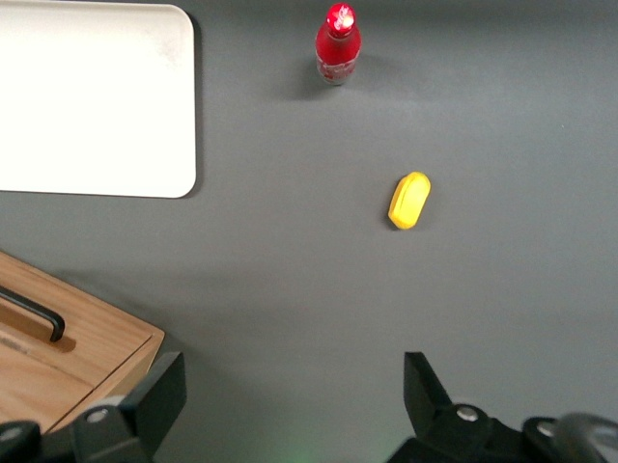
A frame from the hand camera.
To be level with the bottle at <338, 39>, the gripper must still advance 24.1 centimeters.
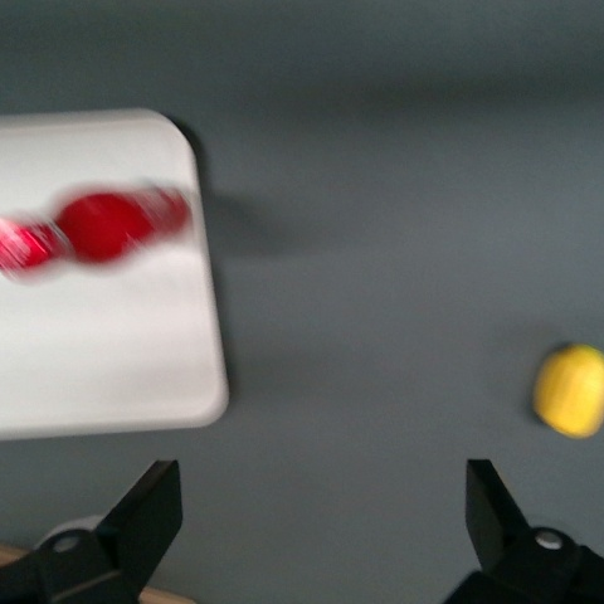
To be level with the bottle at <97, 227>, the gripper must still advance 11.8 centimeters.
